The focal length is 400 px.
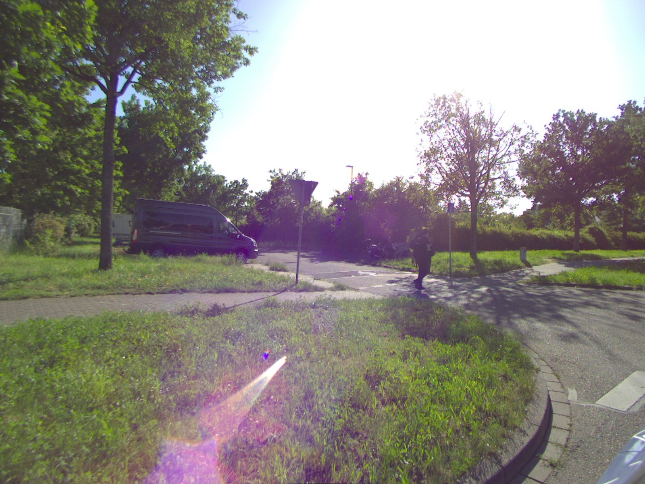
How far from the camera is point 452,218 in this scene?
1358 inches

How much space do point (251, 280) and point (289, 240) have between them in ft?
111

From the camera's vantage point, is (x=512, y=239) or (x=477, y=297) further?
(x=512, y=239)

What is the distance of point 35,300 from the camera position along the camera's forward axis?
6593 millimetres

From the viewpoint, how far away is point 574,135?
29553 millimetres

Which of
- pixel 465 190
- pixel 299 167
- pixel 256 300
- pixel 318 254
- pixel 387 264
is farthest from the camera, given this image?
pixel 299 167

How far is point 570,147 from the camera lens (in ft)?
104

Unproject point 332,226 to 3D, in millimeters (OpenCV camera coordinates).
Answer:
(933, -1331, 36014)

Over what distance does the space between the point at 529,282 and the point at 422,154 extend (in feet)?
31.4

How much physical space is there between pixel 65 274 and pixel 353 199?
2494 centimetres

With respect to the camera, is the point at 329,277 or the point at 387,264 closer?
the point at 329,277

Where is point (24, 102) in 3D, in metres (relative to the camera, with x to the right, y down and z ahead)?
(-2.95, -1.33, 3.97)

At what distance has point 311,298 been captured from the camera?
860 centimetres

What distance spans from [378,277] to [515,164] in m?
13.4

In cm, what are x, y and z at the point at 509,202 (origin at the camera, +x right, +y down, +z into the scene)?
(1095, -225, 2336)

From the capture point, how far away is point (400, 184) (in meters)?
31.5

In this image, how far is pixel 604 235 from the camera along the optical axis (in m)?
46.0

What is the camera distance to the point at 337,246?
34772 mm

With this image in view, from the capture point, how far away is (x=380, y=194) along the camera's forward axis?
32.3 meters

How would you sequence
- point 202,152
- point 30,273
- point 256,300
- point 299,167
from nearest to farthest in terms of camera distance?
point 256,300 < point 30,273 < point 202,152 < point 299,167

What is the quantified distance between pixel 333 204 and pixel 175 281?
27.7m

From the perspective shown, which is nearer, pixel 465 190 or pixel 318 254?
pixel 465 190

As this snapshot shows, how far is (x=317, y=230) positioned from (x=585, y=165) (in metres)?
21.9
